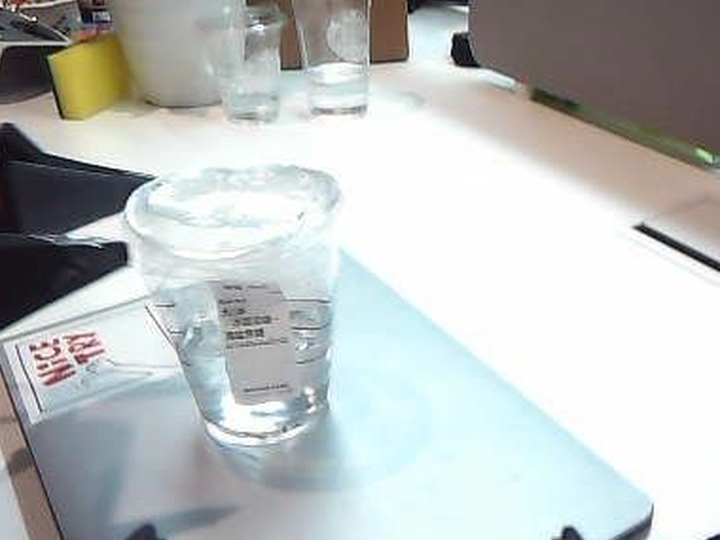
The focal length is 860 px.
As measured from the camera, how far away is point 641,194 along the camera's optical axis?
0.715 metres

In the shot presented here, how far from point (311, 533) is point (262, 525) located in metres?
0.023

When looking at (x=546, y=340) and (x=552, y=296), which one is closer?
(x=546, y=340)

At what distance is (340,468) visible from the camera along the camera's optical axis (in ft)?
1.376

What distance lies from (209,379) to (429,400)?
0.115 metres

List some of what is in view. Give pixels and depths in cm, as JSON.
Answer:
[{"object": "cup", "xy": [239, 302], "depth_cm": 38.8}, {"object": "laptop", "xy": [450, 503], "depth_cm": 39.4}]

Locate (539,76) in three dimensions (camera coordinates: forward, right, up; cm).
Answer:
(92.5, 19.6, 21.3)

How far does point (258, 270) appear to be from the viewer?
1.239 feet

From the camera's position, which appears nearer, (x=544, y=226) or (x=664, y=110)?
(x=544, y=226)

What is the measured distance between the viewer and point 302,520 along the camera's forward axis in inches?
15.48

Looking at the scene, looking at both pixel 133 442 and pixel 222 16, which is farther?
pixel 222 16

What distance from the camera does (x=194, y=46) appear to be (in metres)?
0.943

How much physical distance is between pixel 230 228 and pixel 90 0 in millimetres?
971

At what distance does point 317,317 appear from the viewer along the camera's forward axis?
16.22 inches

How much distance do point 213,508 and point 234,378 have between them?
0.193 ft

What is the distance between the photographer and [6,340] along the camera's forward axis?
0.543 m

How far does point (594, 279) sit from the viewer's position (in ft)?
1.956

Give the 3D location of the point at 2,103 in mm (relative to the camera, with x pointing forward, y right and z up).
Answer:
(1030, -408, 193)
